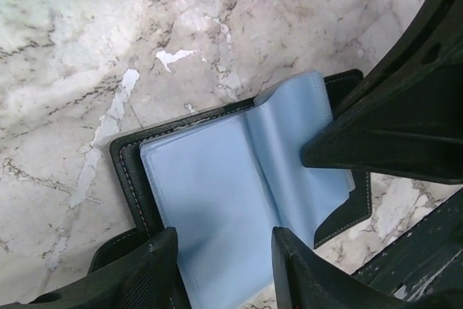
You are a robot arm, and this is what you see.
depth reading for the card holder located at (353,211) (mm):
237
the card holder located at (353,211) side-to-side offset (mm; count right as positive):
+87
